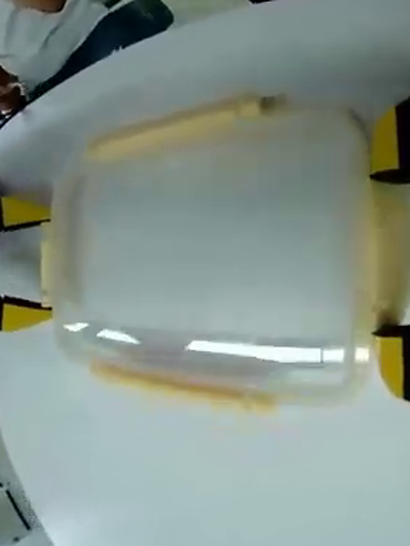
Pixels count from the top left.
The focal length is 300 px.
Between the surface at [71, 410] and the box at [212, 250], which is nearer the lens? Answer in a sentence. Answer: Weighing the box at [212, 250] against the surface at [71, 410] for camera distance, the nearer is the box at [212, 250].
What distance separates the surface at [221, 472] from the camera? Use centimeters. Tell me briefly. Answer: The depth of the surface at [221, 472] is 17.3 cm.
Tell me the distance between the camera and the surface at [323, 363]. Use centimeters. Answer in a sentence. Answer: In camera coordinates, the surface at [323, 363] has a depth of 14.3 cm.
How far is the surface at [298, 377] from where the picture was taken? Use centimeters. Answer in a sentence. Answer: In camera coordinates, the surface at [298, 377] has a depth of 14.9 cm.
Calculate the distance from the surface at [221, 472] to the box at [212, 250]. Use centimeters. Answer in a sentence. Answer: distance from the surface at [221, 472] to the box at [212, 250] is roughly 15.0 cm
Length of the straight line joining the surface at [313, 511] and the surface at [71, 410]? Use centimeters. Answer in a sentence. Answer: Between the surface at [313, 511] and the surface at [71, 410], the distance is 21.6 cm.
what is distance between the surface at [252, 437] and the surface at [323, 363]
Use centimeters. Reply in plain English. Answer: Straight-line distance, the surface at [252, 437] to the surface at [323, 363]: 6.6 cm.
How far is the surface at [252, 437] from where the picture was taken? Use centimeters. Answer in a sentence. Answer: Measured from the camera, the surface at [252, 437] is 16.3 cm away.
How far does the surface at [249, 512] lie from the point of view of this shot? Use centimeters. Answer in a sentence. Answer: The camera sees the surface at [249, 512] at a depth of 16.6 cm.
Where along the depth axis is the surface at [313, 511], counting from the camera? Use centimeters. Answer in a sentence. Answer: Along the camera's viewing axis, the surface at [313, 511] is 14.6 cm out.
